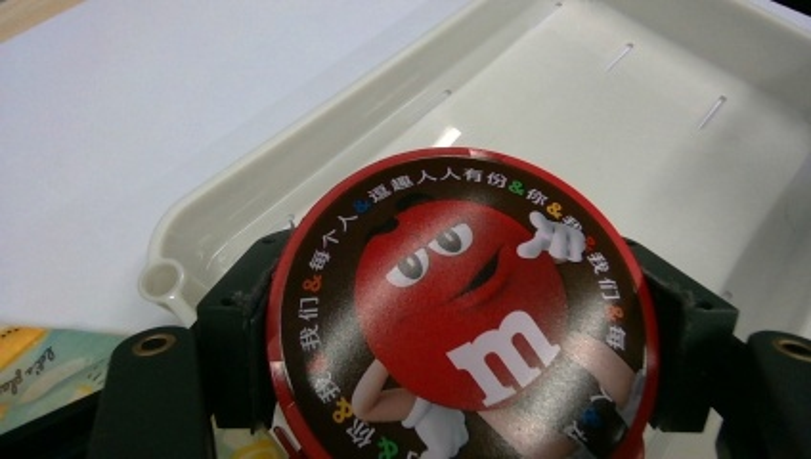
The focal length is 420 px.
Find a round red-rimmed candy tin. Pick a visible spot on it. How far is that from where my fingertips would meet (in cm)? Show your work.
Where the fingertips would meet: pixel (440, 257), depth ≈ 11.4 cm
Round red-rimmed candy tin: pixel (463, 324), depth ≈ 7.1 cm
Ahead = object depth - fingertip depth = 7.1 - 11.4 = -4.3 cm
Right of the fingertips ≈ 0.0 cm
Down from the fingertips ≈ 0.9 cm
Straight-line distance = √(ahead² + right² + down²) = √((-4.3)² + 0.0² + 0.9²) = 4.4 cm
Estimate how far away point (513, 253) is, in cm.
7.6
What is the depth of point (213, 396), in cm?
7.0
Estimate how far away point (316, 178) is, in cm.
21.0
